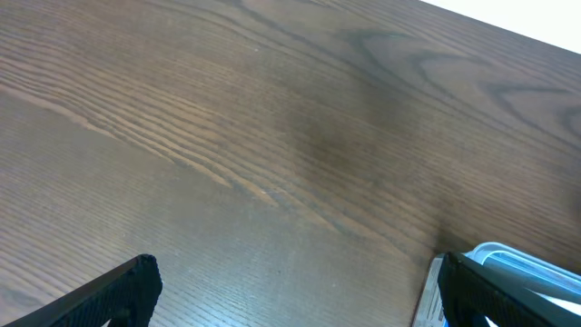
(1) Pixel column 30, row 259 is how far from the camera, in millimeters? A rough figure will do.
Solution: 321
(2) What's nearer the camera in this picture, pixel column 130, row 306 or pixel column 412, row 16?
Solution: pixel column 130, row 306
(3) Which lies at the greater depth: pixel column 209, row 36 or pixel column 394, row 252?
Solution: pixel column 209, row 36
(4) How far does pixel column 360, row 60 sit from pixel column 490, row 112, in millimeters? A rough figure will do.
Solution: 178
